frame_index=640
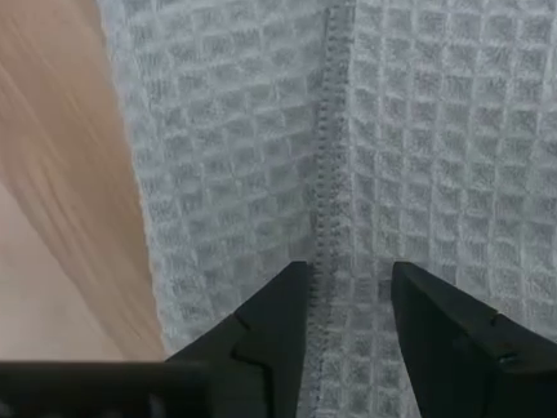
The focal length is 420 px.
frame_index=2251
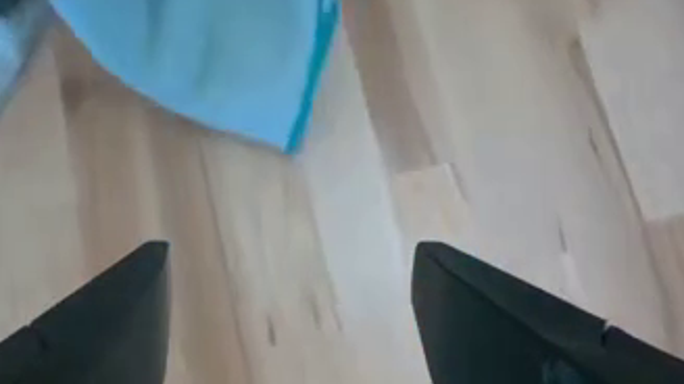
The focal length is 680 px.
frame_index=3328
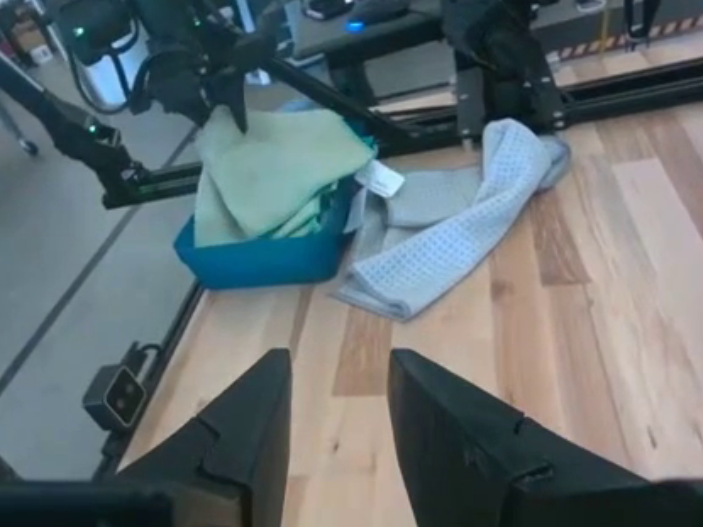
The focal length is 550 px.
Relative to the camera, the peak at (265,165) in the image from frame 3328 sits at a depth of 62.1 cm.
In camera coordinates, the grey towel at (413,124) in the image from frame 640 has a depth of 10.3 cm.
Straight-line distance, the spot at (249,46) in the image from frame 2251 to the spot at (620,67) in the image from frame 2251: 21.6 cm.
